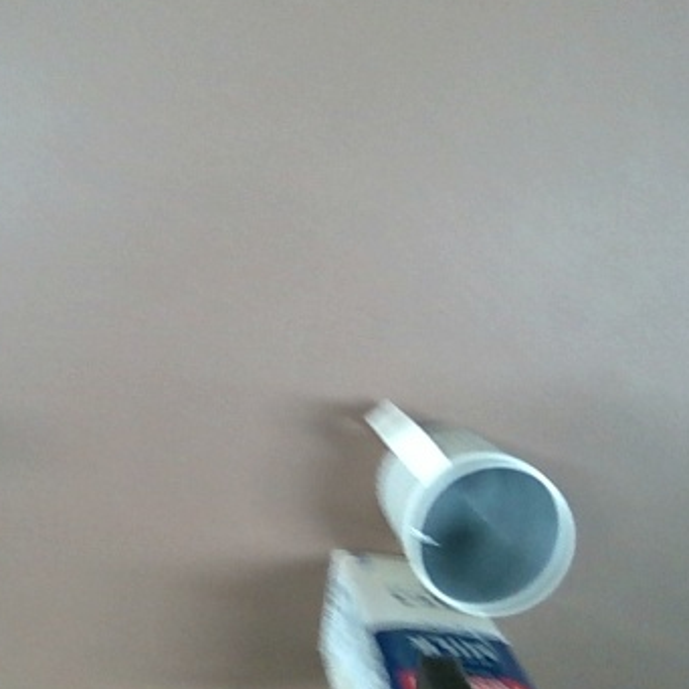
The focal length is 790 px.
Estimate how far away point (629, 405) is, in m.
0.477
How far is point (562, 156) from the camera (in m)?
0.454
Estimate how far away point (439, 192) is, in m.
0.457
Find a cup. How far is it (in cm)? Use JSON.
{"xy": [481, 524], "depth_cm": 48.3}
